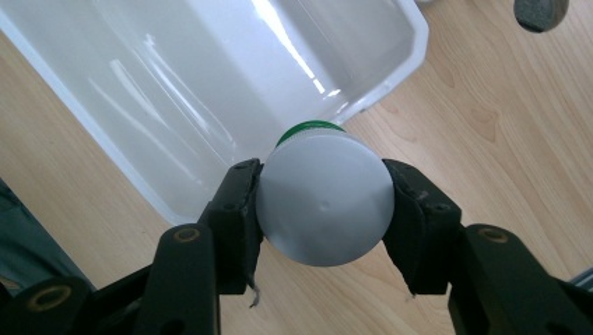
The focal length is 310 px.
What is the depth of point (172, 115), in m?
0.282
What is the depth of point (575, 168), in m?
0.293
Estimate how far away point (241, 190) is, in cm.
8.1
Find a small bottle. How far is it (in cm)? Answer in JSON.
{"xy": [326, 198], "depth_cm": 8.6}
